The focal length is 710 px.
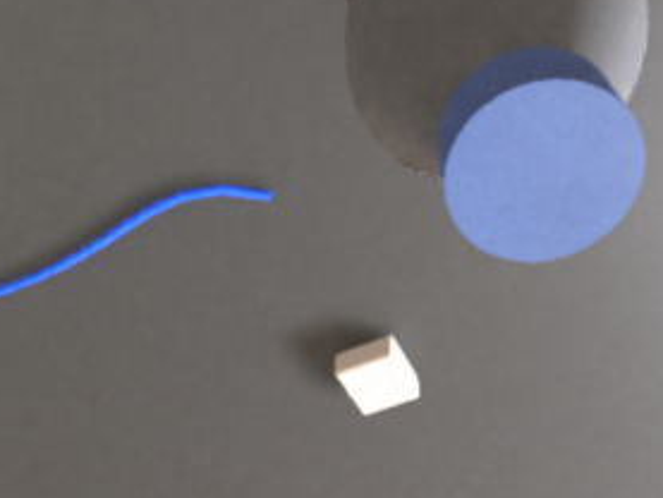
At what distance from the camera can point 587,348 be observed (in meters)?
0.34

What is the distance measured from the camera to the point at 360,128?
28.5cm

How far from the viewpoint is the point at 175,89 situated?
0.922 feet

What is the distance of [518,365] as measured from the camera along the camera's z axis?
0.35 metres

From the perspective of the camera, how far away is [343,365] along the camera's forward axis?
34.1 cm

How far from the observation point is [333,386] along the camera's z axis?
365 millimetres

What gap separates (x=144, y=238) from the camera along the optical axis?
1.045 ft

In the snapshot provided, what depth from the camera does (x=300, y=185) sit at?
0.986 ft

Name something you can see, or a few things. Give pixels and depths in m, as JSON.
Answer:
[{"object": "bottle", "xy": [475, 3], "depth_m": 0.119}, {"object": "block", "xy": [376, 374], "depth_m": 0.337}]
